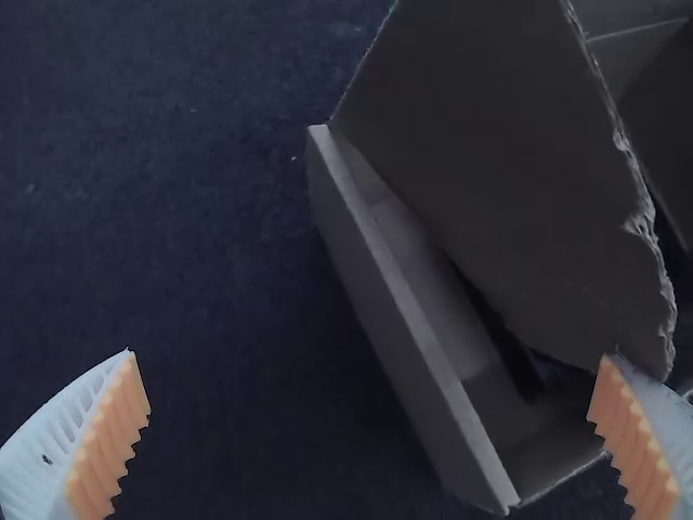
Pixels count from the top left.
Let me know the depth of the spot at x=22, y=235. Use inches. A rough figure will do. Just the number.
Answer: 10
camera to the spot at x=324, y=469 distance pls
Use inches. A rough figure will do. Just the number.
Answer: 9
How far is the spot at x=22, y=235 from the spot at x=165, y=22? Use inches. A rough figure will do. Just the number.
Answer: 5
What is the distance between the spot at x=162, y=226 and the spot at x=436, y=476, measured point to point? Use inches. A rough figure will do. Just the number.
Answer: 6
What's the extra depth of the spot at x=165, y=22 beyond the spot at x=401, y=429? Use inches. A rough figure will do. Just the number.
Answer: 2
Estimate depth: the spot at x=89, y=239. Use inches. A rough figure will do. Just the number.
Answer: 10
